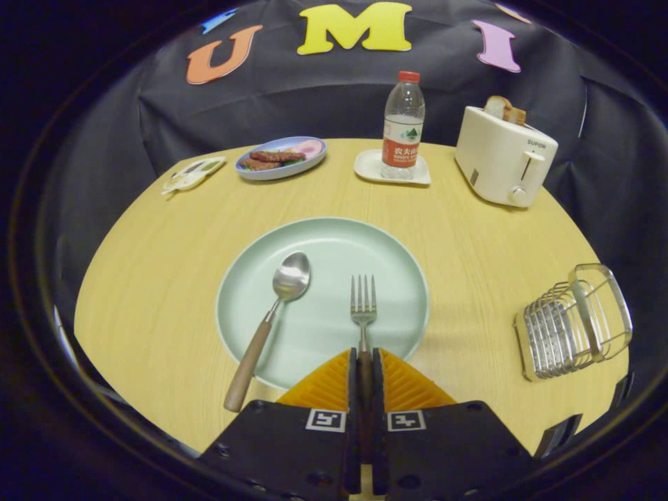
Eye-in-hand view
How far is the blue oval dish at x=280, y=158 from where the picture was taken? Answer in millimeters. 429 millimeters
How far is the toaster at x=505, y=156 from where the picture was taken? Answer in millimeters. 234 millimeters
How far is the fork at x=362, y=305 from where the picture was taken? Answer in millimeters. 210 millimeters
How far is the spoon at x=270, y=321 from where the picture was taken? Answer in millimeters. 192 millimeters
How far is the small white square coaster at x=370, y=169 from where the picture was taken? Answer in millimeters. 411 millimeters
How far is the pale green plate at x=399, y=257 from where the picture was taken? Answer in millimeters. 237 millimeters
